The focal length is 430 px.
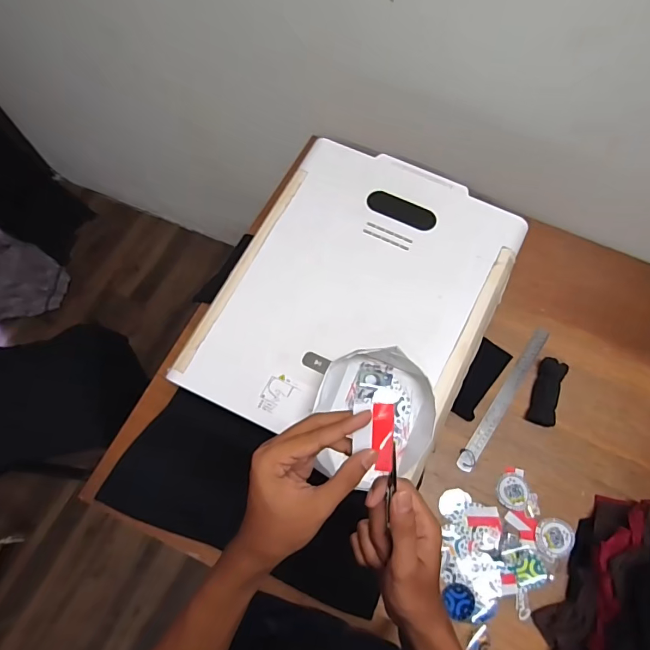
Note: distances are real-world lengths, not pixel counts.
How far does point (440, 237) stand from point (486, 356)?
0.254 meters

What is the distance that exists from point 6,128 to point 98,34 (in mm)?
538

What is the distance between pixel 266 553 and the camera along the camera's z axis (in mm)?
328

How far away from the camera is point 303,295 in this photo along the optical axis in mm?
696

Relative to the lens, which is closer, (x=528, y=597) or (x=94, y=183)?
(x=528, y=597)

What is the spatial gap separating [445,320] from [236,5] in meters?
1.737

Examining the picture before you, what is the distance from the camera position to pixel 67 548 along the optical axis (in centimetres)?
137.6

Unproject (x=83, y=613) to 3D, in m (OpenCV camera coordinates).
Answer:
(-0.767, 0.931, 1.312)

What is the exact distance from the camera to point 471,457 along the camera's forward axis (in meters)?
0.726

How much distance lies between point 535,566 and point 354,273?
1.901 feet

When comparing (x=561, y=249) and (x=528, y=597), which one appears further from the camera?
(x=561, y=249)

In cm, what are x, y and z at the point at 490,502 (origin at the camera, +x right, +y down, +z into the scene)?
(29.5, 31.5, 69.4)

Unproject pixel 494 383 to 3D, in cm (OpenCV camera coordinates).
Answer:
(32.8, 11.5, 78.3)

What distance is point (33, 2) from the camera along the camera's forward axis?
5.620ft

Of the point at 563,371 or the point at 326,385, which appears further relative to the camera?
the point at 563,371

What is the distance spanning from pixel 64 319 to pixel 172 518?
4.659 ft

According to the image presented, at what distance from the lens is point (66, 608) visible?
51.53 inches

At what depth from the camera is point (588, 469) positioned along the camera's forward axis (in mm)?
703

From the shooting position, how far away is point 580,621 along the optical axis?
57.4 centimetres

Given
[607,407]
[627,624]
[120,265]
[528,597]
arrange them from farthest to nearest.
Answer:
1. [120,265]
2. [607,407]
3. [528,597]
4. [627,624]

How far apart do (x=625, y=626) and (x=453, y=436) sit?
0.366 meters

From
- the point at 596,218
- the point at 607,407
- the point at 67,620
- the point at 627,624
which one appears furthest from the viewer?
the point at 67,620

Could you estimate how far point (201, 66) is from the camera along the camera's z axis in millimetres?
1894
